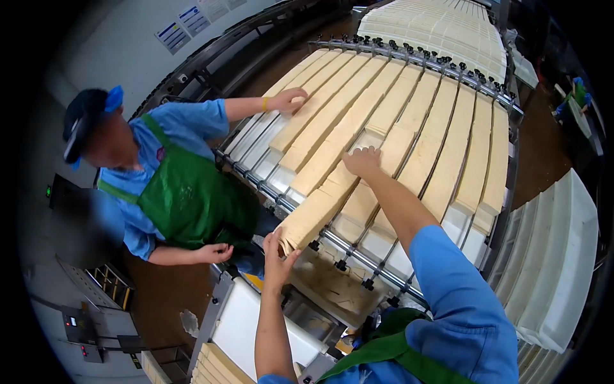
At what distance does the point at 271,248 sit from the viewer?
443mm

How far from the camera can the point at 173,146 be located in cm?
48.8

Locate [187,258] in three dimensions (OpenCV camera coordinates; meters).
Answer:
(-0.411, 0.189, 0.525)

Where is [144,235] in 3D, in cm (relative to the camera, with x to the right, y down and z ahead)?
(-56.7, 11.7, 46.7)

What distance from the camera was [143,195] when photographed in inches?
16.46

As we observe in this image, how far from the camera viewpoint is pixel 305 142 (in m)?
0.671

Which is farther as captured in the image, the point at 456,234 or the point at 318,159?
the point at 318,159

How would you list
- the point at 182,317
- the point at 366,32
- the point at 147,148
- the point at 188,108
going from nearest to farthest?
the point at 147,148
the point at 188,108
the point at 366,32
the point at 182,317

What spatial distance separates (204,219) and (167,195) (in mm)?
167

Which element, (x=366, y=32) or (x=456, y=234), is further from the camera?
(x=366, y=32)

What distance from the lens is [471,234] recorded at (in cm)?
42.6

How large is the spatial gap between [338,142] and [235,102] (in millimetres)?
431

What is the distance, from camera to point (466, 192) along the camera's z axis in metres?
0.440

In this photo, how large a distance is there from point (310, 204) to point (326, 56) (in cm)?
84.7

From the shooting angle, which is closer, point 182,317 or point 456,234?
point 456,234

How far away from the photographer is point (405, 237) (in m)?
0.333

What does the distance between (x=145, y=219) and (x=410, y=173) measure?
0.807 metres

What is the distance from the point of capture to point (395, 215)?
0.364m

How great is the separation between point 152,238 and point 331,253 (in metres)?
1.060

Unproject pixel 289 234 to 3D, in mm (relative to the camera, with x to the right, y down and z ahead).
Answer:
(-58, 84, 475)

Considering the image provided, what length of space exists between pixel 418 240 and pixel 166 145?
697mm

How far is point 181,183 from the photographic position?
19.88 inches

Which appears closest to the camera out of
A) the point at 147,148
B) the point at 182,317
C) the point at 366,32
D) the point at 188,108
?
the point at 147,148
